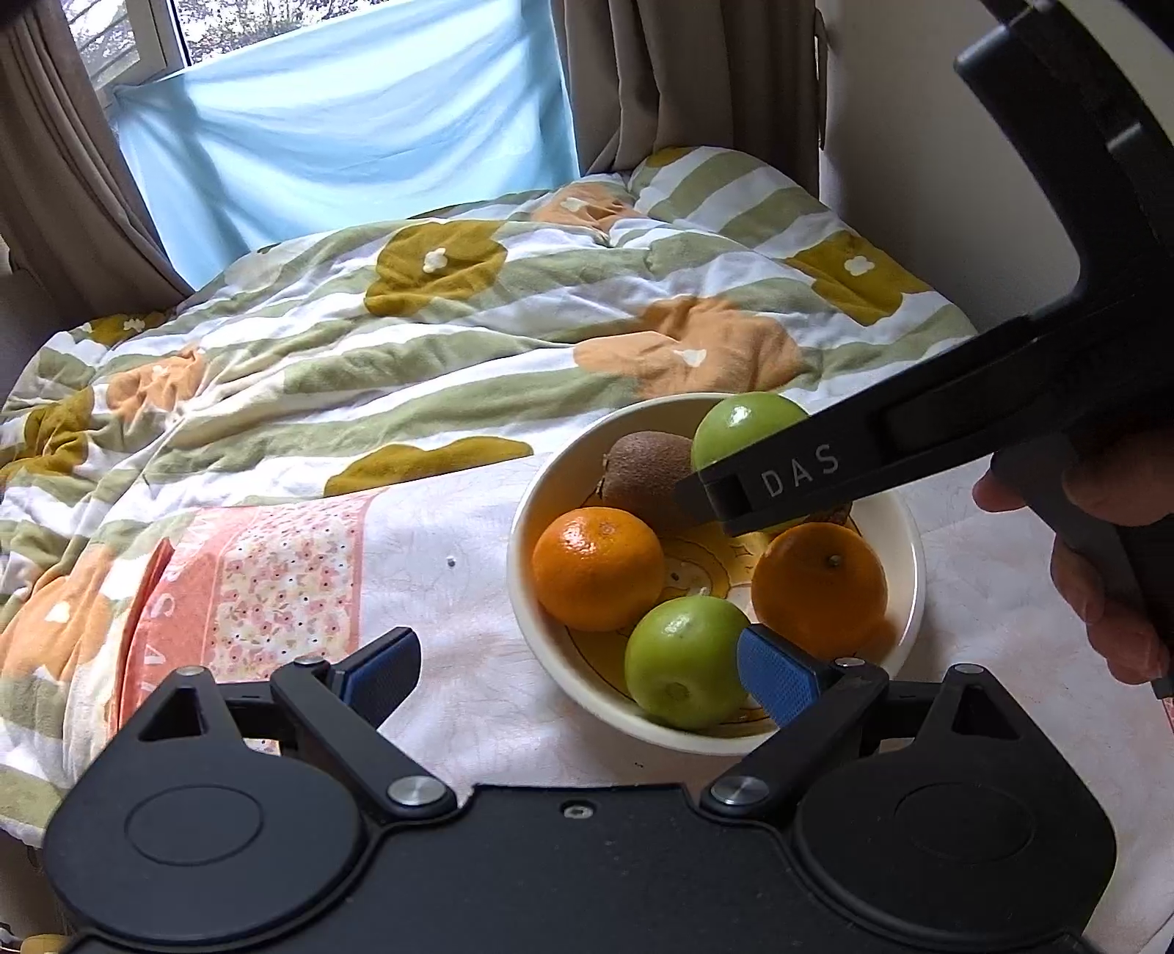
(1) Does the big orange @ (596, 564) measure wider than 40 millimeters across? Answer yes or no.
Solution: yes
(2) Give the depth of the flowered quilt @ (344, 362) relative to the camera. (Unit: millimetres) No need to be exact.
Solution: 720 millimeters
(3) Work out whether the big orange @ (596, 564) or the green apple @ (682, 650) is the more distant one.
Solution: the big orange
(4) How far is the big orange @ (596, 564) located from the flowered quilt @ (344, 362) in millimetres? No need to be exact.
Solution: 646 millimeters
